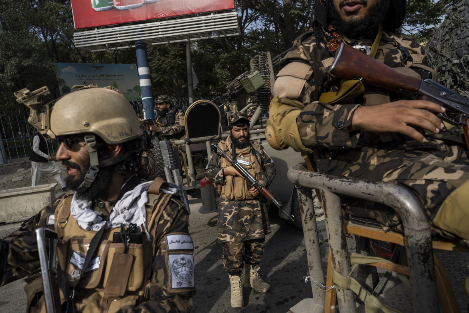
How far off is the camouflage trousers at <242, 254> from whoever took this picture?
Answer: ~3.46 m
Give me the depth of the assault rifle at <253, 180>.
Answer: ~3.55 m
Measure the straight-line distance from the camouflage trousers at <242, 254> to the assault rifle at <253, 180>.
Answer: ~0.58 m
Tell me how long the assault rifle at <253, 180> is, end to end.
Answer: ~0.86 m
